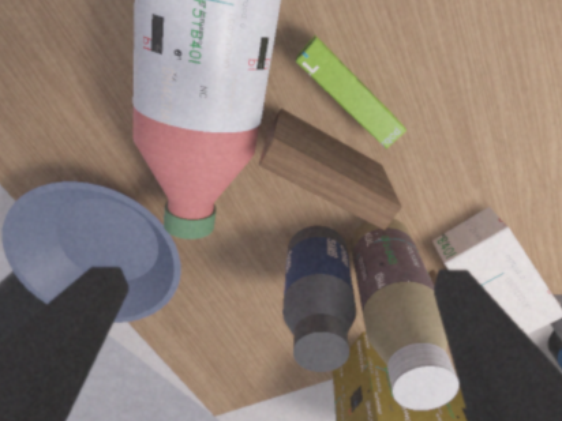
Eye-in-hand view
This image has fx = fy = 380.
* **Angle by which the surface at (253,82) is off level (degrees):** 59
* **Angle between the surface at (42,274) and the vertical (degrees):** 41
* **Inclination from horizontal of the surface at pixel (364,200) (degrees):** 0
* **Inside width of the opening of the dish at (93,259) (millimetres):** 106
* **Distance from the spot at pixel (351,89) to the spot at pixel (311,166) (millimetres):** 51
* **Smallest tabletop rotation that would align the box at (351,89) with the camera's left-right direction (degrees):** 41
